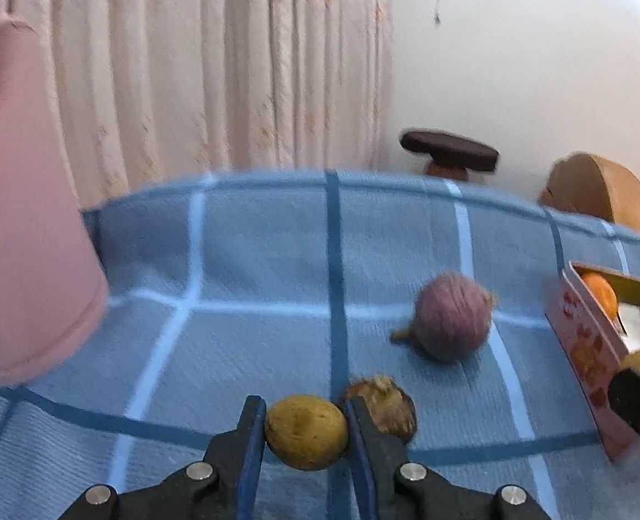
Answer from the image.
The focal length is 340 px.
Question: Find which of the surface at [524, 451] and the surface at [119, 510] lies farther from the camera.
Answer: the surface at [524, 451]

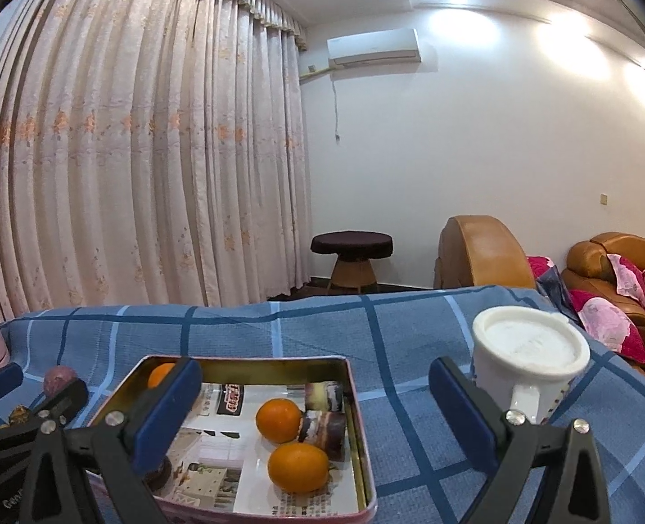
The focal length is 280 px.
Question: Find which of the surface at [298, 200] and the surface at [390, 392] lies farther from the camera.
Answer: the surface at [298, 200]

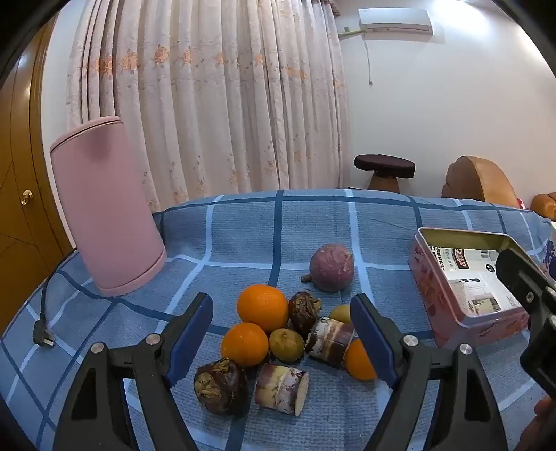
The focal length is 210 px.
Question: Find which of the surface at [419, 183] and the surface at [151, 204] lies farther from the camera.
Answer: the surface at [419, 183]

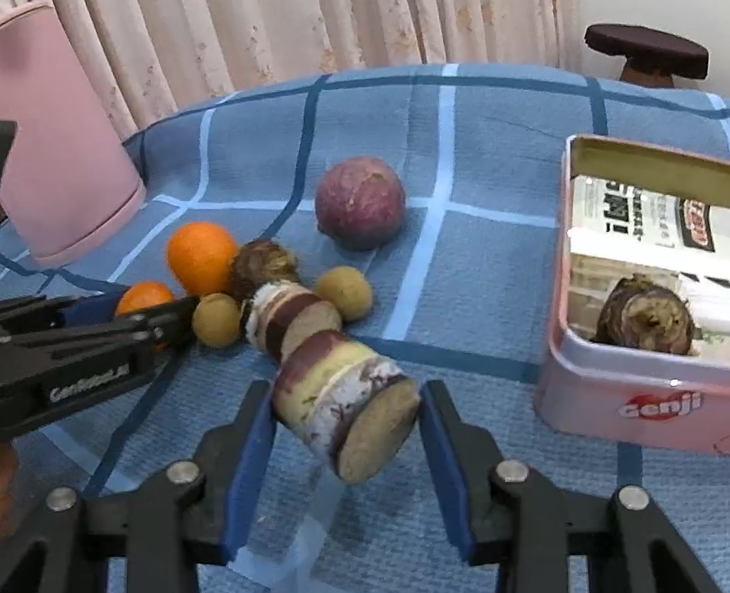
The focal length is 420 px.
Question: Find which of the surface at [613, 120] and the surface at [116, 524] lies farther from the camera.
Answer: the surface at [613, 120]

